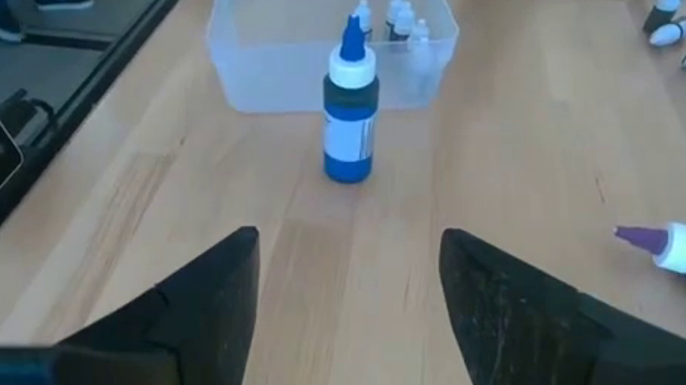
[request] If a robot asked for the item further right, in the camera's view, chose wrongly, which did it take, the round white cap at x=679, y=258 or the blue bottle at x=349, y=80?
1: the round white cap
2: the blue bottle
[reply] 2
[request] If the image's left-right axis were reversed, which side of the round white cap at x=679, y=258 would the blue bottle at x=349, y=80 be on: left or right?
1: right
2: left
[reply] 1
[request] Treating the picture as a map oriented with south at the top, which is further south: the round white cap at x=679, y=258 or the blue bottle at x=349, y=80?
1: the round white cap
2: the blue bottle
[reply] 2
